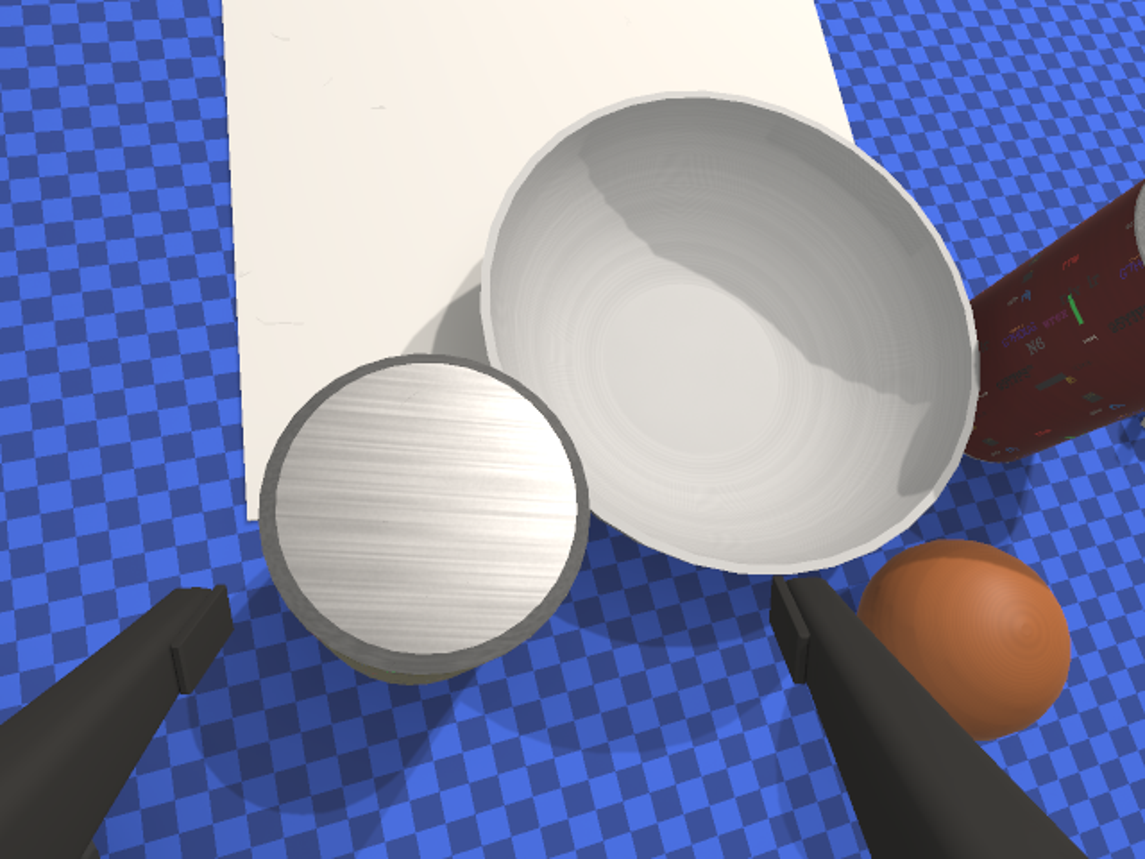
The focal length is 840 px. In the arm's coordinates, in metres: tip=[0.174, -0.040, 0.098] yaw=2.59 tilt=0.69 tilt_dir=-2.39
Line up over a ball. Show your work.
Ball: pixel (972, 632)
Spot straight below the gripper: (464, 635)
Offset right in the image ≈ 0.159 m
Offset up in the image ≈ 0.004 m
Image right, in the arm's axes = (cos(yaw), sin(yaw)) = (cos(2.59), sin(2.59)) = (-0.852, 0.524)
Image up, in the arm's axes = (-sin(yaw), cos(yaw)) = (-0.524, -0.852)
Move = offset right × image right + offset up × image up = 0.159 × (-0.852, 0.524) + 0.004 × (-0.524, -0.852) = (-0.138, 0.080) m
Target = tip + move = (0.174, -0.040) + (-0.138, 0.080) = (0.036, 0.040) m
Distance to move = √((-0.138)² + 0.080²) = 0.160 m
Lined up before the move (within 0.02 m)? 0.160 ≥ 0.02, so no
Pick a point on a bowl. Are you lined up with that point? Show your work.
Bowl: pixel (734, 330)
Spot straight below the gripper: (464, 635)
Offset right in the image ≈ 0.114 m
Offset up in the image ≈ 0.128 m
Image right, in the arm's axes = (cos(yaw), sin(yaw)) = (cos(2.59), sin(2.59)) = (-0.852, 0.524)
Image up, in the arm's axes = (-sin(yaw), cos(yaw)) = (-0.524, -0.852)
Move = offset right × image right + offset up × image up = 0.114 × (-0.852, 0.524) + 0.128 × (-0.524, -0.852) = (-0.164, -0.049) m
Target = tip + move = (0.174, -0.040) + (-0.164, -0.049) = (0.010, -0.089) m
Distance to move = √((-0.164)² + (-0.049)²) = 0.171 m
Lined up (within 0.02 m)? 0.171 ≥ 0.02, so no
